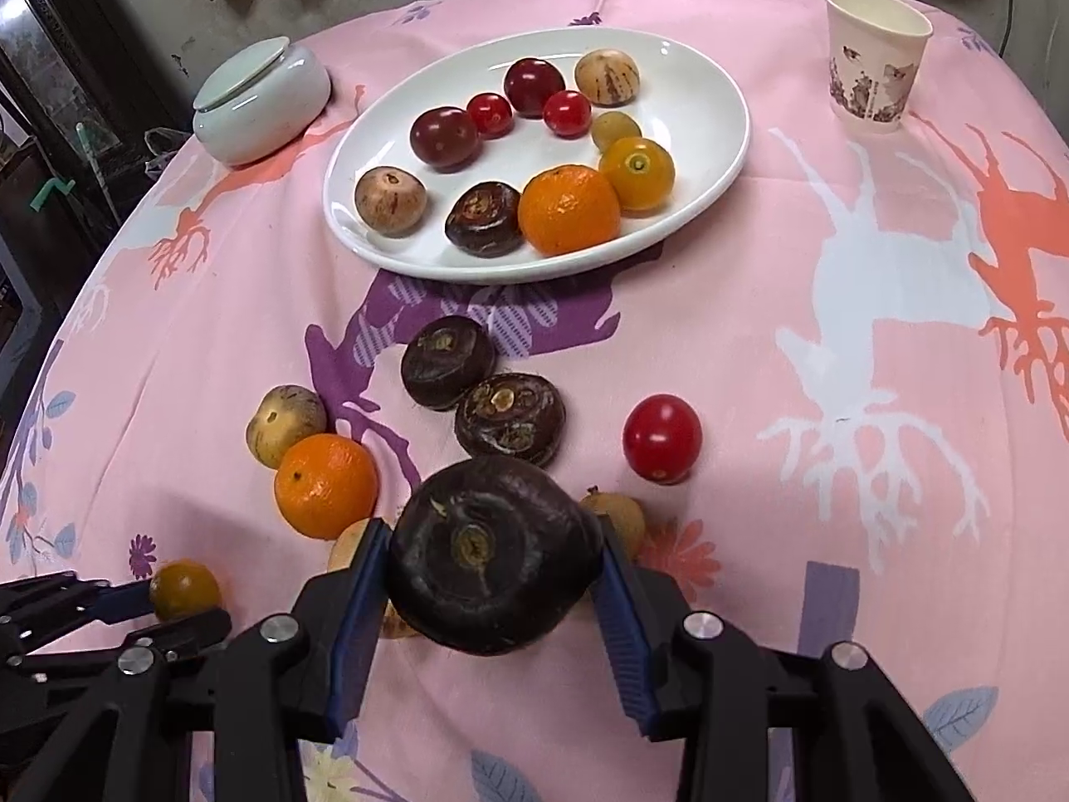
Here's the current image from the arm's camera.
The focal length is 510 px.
### A horizontal line sweeps down the photo from the top edge. Which of the paper cup or the dark chestnut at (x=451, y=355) does it touch first?
the paper cup

### If the wrist camera rolled 180 degrees about its lens axis, on which side of the red tomato at (x=663, y=430) would the paper cup appear, right or left?
left

### If the dark chestnut and the red tomato at (x=663, y=430) traded places, would the dark chestnut end up to the right or left of the red tomato at (x=663, y=430)?
right

### If the picture were mirrored top-to-bottom, would the paper cup then sit nearer the bottom edge than the dark chestnut?
yes

### Along the image's horizontal, which way should someone push the paper cup to move it toward the dark chestnut, left or right?
left

